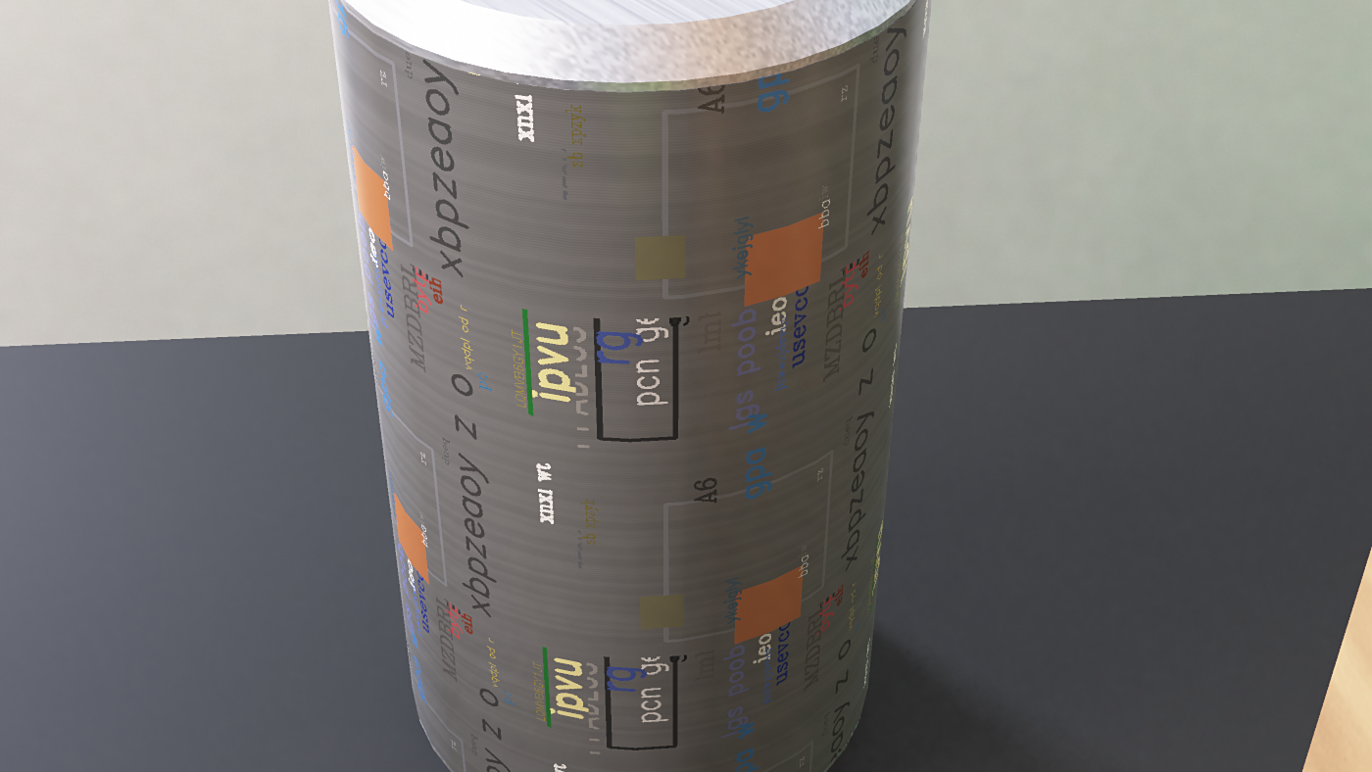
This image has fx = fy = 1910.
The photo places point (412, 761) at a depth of 10.6 inches.
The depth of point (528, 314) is 7.9 inches.
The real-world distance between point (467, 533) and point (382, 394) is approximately 0.8 inches.
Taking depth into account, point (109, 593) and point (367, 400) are 2.3 inches apart.
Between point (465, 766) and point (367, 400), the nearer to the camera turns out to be point (465, 766).
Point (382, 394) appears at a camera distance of 9.1 inches.
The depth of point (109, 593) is 11.6 inches.
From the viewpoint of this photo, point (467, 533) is 8.9 inches away.
